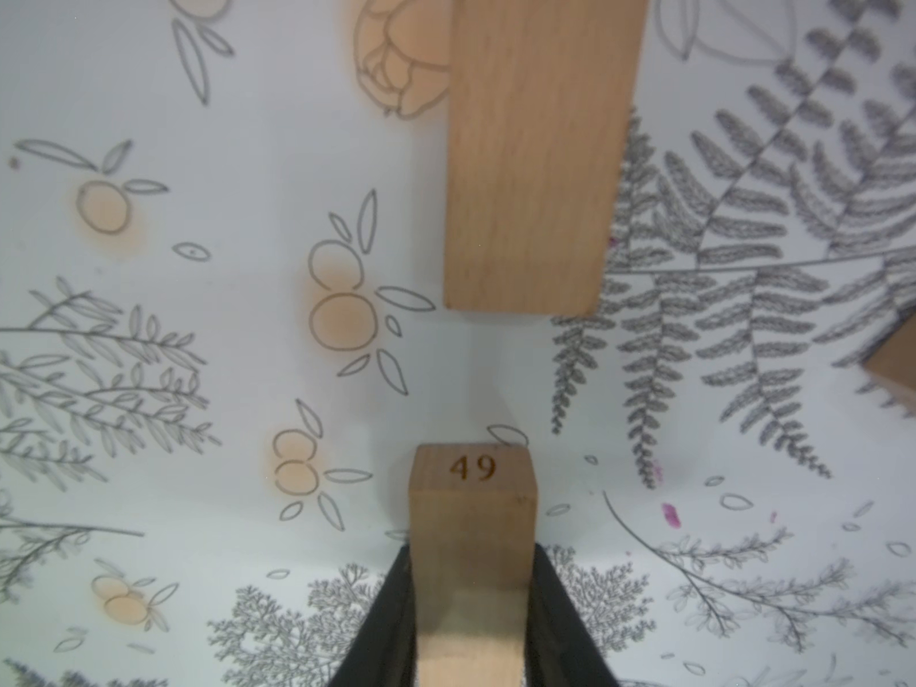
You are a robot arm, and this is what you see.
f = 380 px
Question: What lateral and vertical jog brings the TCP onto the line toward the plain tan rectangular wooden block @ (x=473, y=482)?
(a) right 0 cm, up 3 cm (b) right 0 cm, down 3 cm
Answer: a

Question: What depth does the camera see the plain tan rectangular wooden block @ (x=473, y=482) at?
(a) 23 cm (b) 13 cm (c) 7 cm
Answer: c

